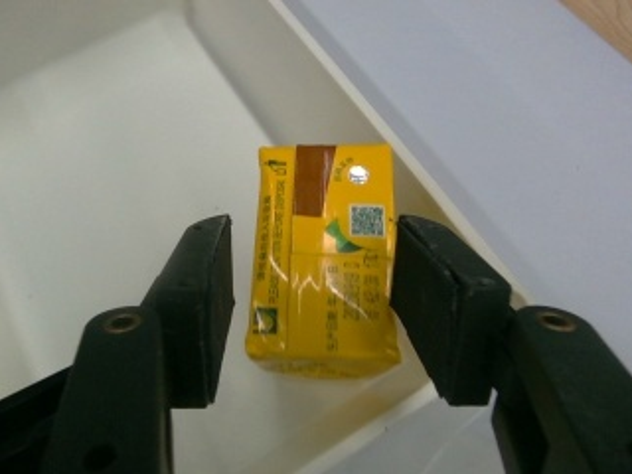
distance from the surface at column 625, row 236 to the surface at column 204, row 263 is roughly 23.6 centimeters
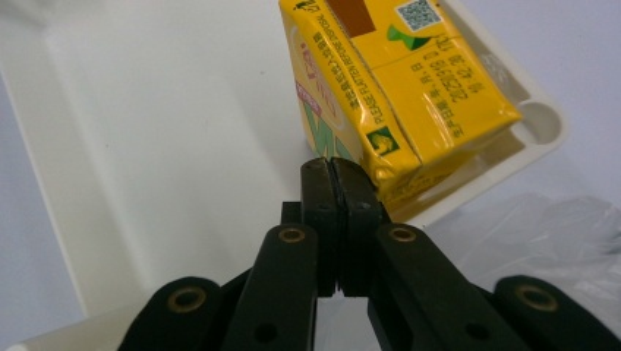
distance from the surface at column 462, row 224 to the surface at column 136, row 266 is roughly 18.3 centimeters
